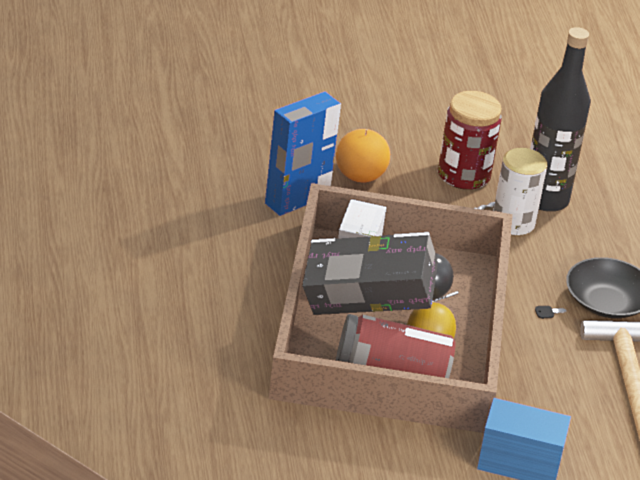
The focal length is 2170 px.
Relative to the camera, is the block located at [523, 441] nearer than the jar located at [470, 140]? (yes/no) Answer: yes
How far does the box located at [370, 274] lie from the point of view of this shot? Measure in metres. Answer: 2.96 meters
Would you say the point at [580, 242] sits under 7.3 meters away from the camera? (yes/no) Answer: yes
I'm wondering how far the box located at [370, 274] is from the jar located at [470, 140]. Measure in metres. Answer: 0.42 meters
Along the viewing direction, how far away is the point at [263, 68]? Measure in metres. Answer: 3.57 meters
Guess how far the point at [522, 210] is from the lens. Measure in metres. Answer: 3.24 meters
How much distance separates the camera from the point at [218, 124]? Measure in metres. Answer: 3.43 meters
